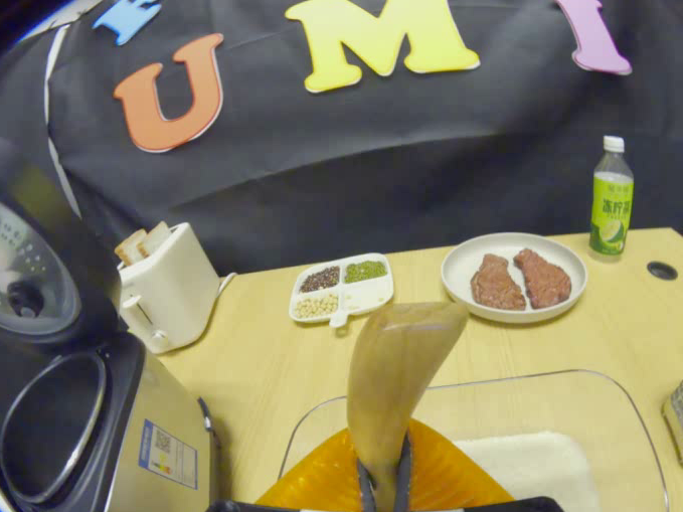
what depth is point <272, 208> at
(a) 27.1 in
(b) 14.1 in
(a) 27.1 in
How far from the camera would you say point <429, 118> is?
(a) 33.9 in
(b) 14.9 in
(c) 22.4 in
(c) 22.4 in
At what distance from the camera does point <422, 195> appear?
(a) 8.8 in
(b) 14.9 in
(c) 42.8 in
(d) 25.3 in
(d) 25.3 in
What's the z-distance of point <229, 115> from the camera?
(a) 23.6 in
(b) 46.5 in
(c) 12.0 in
(a) 23.6 in
What distance separates point <328, 364> from the camera?
(a) 8.6 in
(b) 14.3 in
(c) 5.1 in
(d) 3.1 in
(b) 14.3 in
What's the z-distance of point <167, 159> from the camera?
(a) 53.0 in
(b) 25.2 in
(b) 25.2 in
how far away is point <627, 178> from the camera in this shot
(a) 12.1 in
(b) 6.8 in
(c) 3.8 in
(d) 21.7 in
(a) 12.1 in
Checking: how far is point <167, 159> from point <429, 118>?
(a) 22.7 in
(b) 46.1 in
(a) 22.7 in
